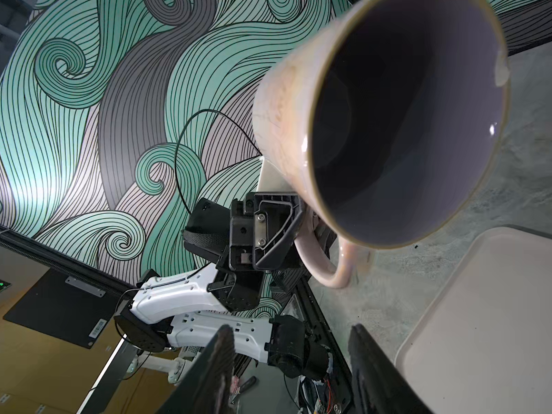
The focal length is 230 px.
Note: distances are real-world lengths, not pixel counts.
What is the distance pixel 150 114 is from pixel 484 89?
73.1 centimetres

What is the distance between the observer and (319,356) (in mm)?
471

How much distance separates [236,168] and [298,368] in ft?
1.653

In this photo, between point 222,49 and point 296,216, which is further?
point 222,49

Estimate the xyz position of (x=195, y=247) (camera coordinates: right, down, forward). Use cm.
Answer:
(-10.4, 4.9, 31.2)

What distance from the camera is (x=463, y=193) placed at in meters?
0.090

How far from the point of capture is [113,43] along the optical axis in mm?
607

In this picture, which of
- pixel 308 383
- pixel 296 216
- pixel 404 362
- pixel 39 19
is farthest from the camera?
pixel 39 19

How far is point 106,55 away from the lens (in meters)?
0.609

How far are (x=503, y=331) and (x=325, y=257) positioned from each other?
301 millimetres

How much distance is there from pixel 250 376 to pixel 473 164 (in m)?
0.872

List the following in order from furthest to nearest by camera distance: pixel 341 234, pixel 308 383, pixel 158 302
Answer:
pixel 308 383 → pixel 158 302 → pixel 341 234

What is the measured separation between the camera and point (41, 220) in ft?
2.194

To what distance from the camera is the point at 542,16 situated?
41.6 cm

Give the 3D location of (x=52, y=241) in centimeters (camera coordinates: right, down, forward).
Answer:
(-61.4, 8.9, 68.4)

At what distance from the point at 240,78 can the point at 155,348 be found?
2.090ft

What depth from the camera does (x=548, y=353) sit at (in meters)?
0.233

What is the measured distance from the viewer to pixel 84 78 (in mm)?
614

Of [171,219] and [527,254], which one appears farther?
[171,219]

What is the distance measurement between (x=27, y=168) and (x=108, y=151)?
194 millimetres

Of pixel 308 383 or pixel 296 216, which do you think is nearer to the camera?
pixel 296 216

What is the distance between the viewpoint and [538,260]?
27.6 cm

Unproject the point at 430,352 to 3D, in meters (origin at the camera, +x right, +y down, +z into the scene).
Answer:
(0.229, 0.203, 0.335)
